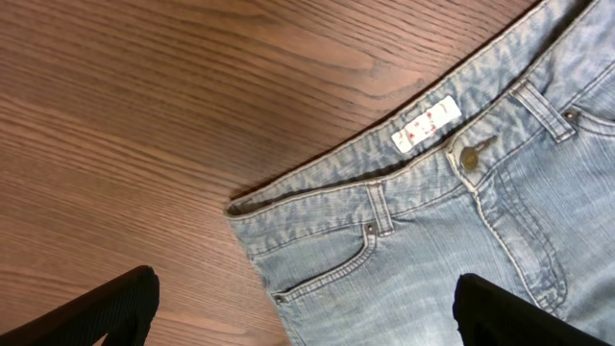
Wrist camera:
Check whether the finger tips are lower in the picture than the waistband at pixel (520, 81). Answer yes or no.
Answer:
Yes.
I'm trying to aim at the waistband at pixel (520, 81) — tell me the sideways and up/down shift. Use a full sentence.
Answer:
To center the waistband on the tool axis, the gripper moves 15 centimeters right and 3 centimeters up.
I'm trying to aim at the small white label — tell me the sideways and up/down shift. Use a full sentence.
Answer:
To center the small white label on the tool axis, the gripper moves 10 centimeters right and 1 centimeter up.
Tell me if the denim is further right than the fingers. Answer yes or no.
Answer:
yes
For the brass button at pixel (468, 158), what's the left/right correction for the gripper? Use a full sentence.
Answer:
Measured left/right from the fingertips, the brass button at pixel (468, 158) sits 13 centimeters right.
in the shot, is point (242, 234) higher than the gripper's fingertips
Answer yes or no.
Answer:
Yes.
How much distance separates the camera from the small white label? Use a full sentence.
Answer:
The camera sees the small white label at a depth of 24 centimeters.
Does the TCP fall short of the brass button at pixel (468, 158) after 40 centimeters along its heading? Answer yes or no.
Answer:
no
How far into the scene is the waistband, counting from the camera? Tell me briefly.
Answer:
The camera is separated from the waistband by 23 centimeters.
